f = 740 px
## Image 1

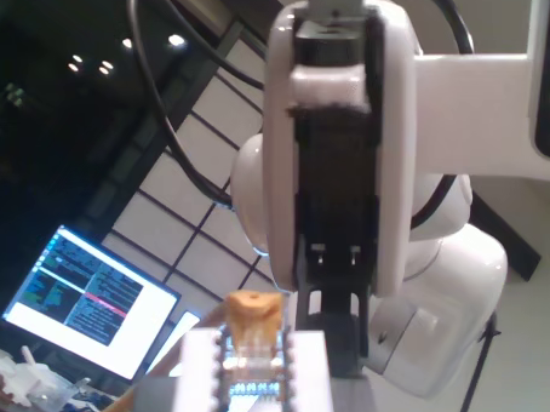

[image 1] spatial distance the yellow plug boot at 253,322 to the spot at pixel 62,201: 2.17 m
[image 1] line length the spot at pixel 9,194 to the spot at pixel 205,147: 0.63 m
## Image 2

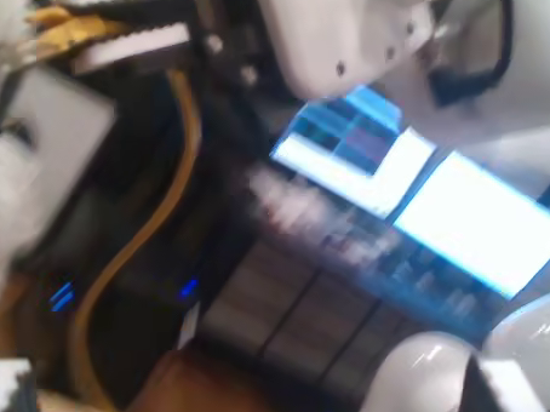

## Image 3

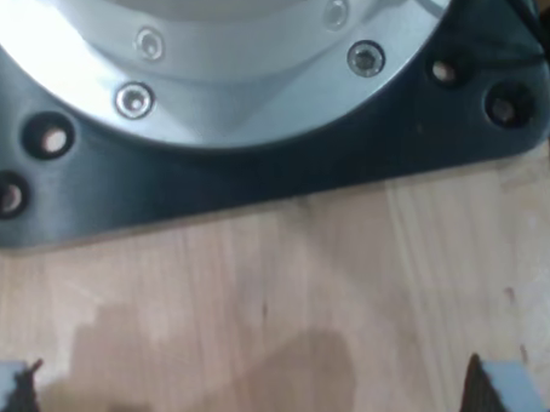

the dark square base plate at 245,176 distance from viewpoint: 0.17 m
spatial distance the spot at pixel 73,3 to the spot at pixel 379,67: 0.08 m
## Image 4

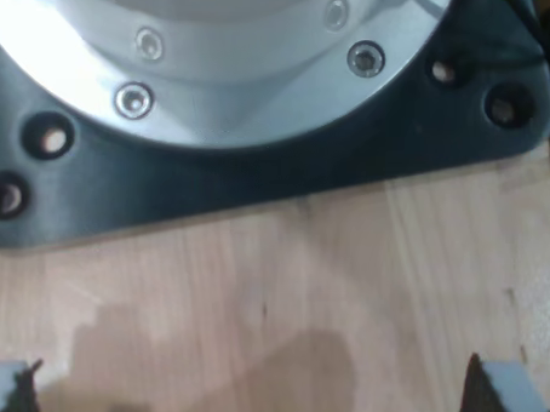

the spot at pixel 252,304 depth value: 0.18 m
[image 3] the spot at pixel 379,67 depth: 0.16 m
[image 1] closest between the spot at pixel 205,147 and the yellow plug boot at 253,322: The yellow plug boot at 253,322
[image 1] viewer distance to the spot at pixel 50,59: 2.30 m
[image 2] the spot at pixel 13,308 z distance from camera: 2.11 m
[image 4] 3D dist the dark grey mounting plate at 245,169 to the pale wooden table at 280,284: 0.03 m
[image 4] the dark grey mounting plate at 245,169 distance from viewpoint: 0.16 m
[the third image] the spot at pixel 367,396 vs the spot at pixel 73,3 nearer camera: The spot at pixel 73,3
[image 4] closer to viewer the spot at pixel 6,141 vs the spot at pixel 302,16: The spot at pixel 302,16
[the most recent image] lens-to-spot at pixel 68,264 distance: 0.18 m
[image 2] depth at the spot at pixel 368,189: 1.95 m
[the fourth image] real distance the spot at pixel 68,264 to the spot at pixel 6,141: 0.03 m
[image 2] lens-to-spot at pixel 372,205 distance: 1.97 m
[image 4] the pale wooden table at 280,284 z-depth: 0.18 m
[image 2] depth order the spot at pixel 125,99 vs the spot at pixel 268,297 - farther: The spot at pixel 125,99
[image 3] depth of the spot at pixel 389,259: 0.18 m
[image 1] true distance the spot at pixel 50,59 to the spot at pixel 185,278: 0.83 m
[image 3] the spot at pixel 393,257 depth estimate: 0.18 m
